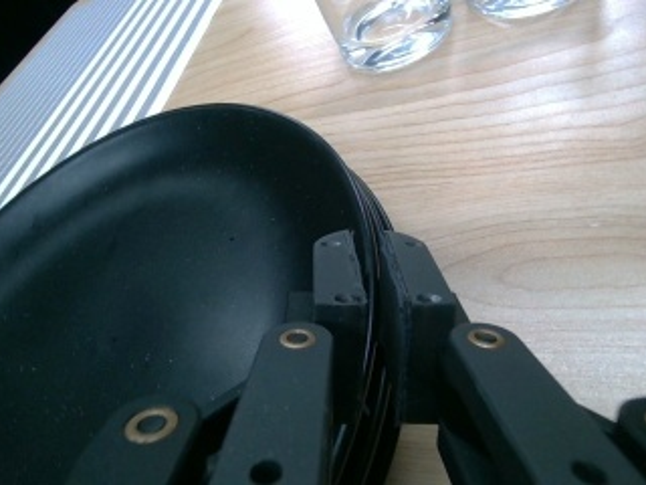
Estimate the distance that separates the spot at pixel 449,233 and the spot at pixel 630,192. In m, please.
~0.060 meters

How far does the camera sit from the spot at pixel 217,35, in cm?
~35.3 centimeters

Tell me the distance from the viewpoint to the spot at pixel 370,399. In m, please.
~0.081 meters

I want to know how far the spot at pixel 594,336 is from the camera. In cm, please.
~12.5 centimeters

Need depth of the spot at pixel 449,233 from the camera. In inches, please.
~6.4 inches

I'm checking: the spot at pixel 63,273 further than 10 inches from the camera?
no

